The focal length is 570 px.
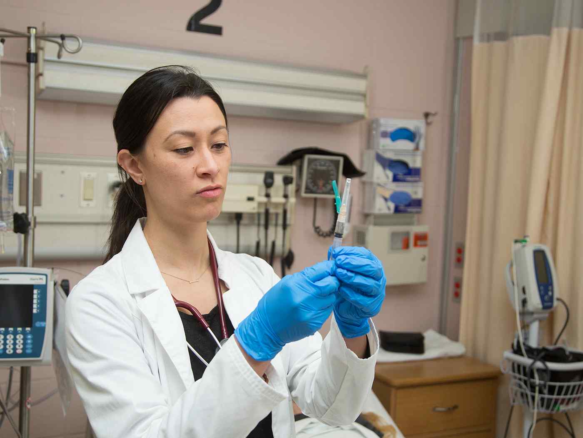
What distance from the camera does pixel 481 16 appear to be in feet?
10.1

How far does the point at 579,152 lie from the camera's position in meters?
2.59

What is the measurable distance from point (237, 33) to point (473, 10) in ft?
4.71

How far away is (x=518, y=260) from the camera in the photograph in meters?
2.61

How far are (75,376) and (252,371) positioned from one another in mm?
386

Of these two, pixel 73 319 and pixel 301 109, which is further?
pixel 301 109

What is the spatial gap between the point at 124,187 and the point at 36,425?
5.28ft

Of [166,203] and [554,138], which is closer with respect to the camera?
[166,203]

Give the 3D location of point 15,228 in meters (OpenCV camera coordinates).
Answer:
(-0.92, 0.03, 1.90)

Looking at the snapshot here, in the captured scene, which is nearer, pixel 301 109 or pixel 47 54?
pixel 47 54

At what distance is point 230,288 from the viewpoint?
1.33 meters

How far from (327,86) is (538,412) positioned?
73.2 inches

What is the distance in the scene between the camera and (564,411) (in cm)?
246

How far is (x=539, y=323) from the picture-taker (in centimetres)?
263

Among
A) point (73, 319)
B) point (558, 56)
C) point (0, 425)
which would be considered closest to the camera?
point (73, 319)

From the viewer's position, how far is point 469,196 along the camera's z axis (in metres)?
3.15

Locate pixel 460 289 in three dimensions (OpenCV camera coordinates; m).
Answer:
(1.01, 0.42, 3.39)

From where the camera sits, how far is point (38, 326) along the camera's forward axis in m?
1.79

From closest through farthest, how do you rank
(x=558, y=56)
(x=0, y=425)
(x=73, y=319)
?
(x=73, y=319), (x=0, y=425), (x=558, y=56)

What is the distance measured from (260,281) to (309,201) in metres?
1.65

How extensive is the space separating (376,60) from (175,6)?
1147 millimetres

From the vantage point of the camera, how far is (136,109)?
1.24 meters

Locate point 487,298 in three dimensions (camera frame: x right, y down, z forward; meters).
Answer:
(1.04, 0.42, 3.01)
